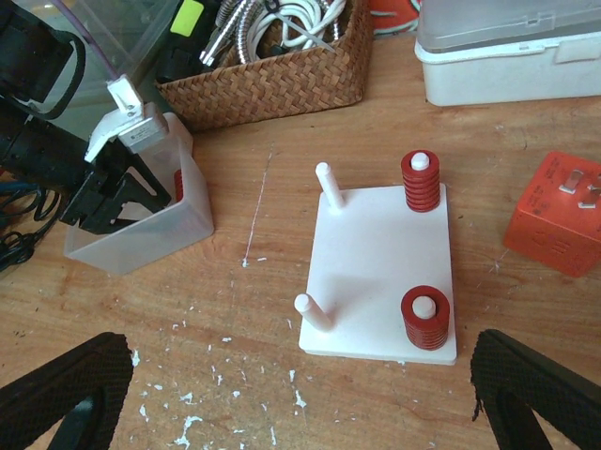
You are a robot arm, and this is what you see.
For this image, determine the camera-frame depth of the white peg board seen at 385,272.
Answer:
309 millimeters.
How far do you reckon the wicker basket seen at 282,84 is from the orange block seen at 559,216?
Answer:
311 millimeters.
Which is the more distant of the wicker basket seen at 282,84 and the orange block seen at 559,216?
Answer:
The wicker basket.
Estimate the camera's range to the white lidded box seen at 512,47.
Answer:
322 millimeters.
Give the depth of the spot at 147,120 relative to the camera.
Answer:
328 millimeters.
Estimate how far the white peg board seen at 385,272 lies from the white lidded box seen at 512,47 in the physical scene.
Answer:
231 millimeters.
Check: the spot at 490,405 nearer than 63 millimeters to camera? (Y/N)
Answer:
N.
